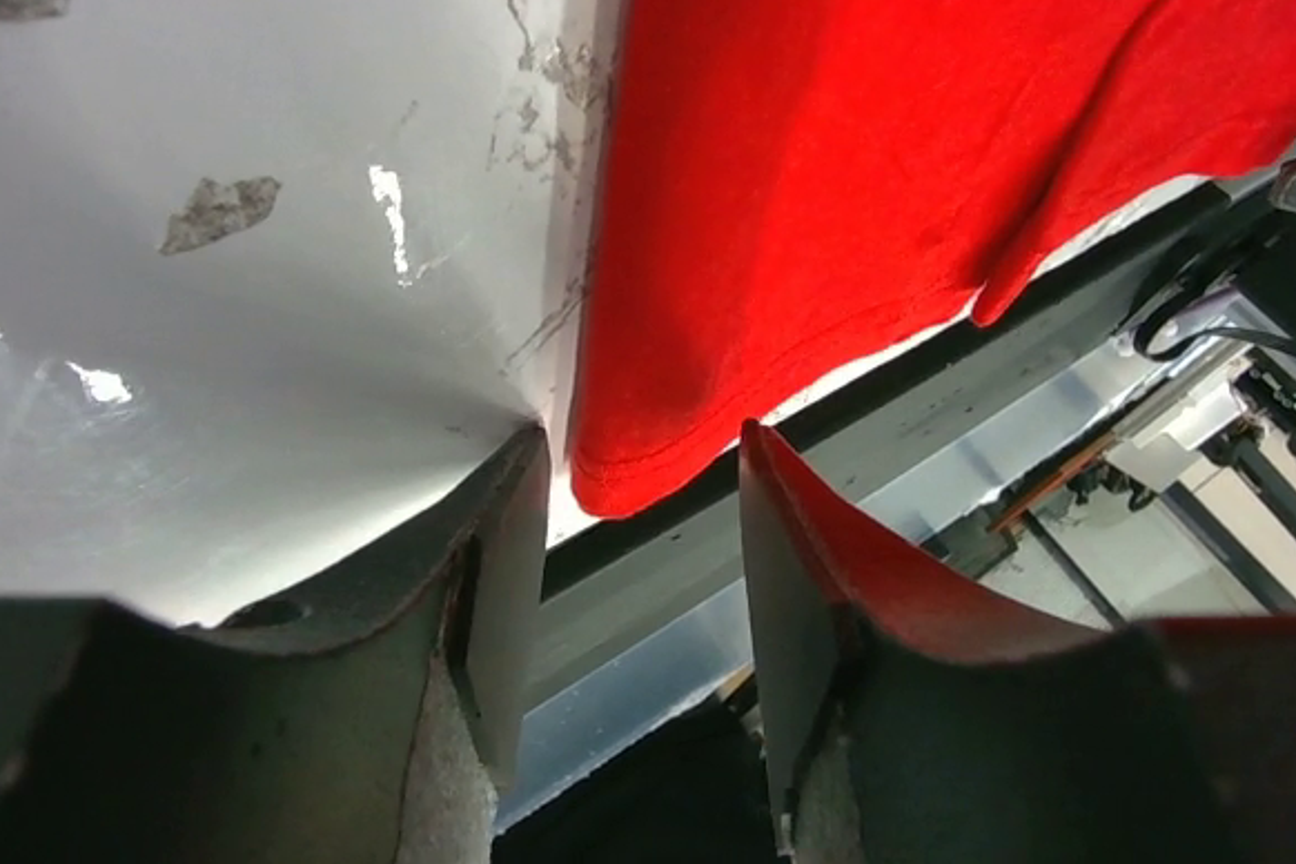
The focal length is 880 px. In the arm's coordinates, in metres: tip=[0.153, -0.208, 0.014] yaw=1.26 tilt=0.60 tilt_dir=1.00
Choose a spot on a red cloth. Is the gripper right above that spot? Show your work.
Red cloth: pixel (938, 25)
Going straight down, the gripper lands at: (634, 439)
Error right in the picture ≈ 0.051 m
Error up in the picture ≈ 0.061 m
Picture right, in the arm's axes = (cos(yaw), sin(yaw)) = (cos(1.26), sin(1.26)) = (0.306, 0.952)
Picture up, in the arm's axes = (-sin(yaw), cos(yaw)) = (-0.952, 0.306)
Move = error right × picture right + error up × picture up = 0.051 × (0.306, 0.952) + 0.061 × (-0.952, 0.306) = (-0.042, 0.067) m
Goal = tip + move = (0.153, -0.208) + (-0.042, 0.067) = (0.111, -0.141) m
Length of the move = √((-0.042)² + 0.067²) = 0.079 m
Lined up (within 0.02 m)? 0.079 ≥ 0.02, so no
